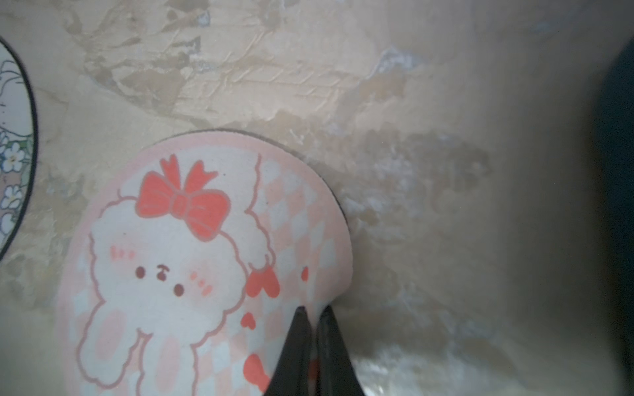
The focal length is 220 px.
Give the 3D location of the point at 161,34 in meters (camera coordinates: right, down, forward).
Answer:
(-0.091, -0.090, 0.133)

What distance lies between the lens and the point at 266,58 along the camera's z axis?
0.398ft

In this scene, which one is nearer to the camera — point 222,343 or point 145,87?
point 222,343

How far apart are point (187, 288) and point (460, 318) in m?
0.13

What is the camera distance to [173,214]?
4.74 inches

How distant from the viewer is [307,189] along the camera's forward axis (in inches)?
4.39

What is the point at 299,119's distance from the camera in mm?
116

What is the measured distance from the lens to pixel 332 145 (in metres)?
0.11

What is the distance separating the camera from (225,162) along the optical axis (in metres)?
0.12

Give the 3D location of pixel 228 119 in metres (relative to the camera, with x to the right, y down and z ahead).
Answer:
(-0.046, -0.039, 0.121)

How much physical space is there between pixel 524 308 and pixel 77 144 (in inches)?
9.87

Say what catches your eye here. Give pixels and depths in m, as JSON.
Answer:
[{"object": "pink coaster", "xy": [192, 274], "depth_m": 0.116}]

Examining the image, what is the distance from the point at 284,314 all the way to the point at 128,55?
0.17m

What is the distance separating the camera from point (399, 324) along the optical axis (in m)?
0.10

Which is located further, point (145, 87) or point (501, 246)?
point (145, 87)

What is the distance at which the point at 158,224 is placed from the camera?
0.12 m

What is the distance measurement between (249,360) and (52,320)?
12.1 cm
